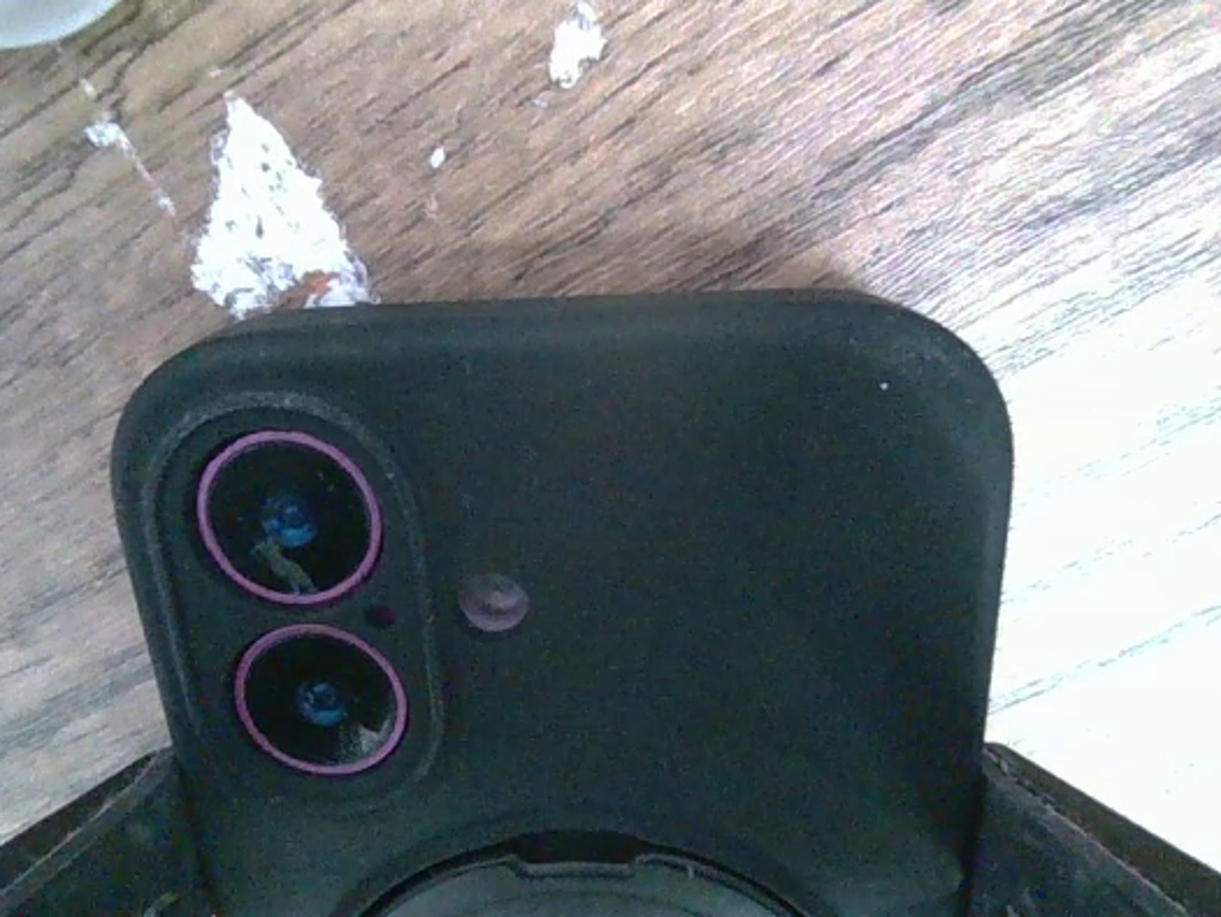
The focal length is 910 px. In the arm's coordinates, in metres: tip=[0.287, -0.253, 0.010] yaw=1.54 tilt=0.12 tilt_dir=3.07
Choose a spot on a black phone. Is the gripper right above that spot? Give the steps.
Black phone: at (569, 618)
Spot straight below the gripper: (576, 801)
Gap right in the image ~ -0.001 m
Gap up in the image ~ 0.027 m
Image right, in the arm's axes = (cos(yaw), sin(yaw)) = (cos(1.54), sin(1.54)) = (0.031, 1.000)
Image up, in the arm's axes = (-sin(yaw), cos(yaw)) = (-1.000, 0.031)
Move = gap right * image right + gap up * image up = -0.001 * (0.031, 1.000) + 0.027 * (-1.000, 0.031) = (-0.027, 0.000) m
New position = tip + move = (0.287, -0.253) + (-0.027, 0.000) = (0.260, -0.253) m
Length of the move = sqrt((-0.027)**2 + 0.000**2) = 0.027 m
Lined up (within 0.02 m)? 0.027 >= 0.02, so no
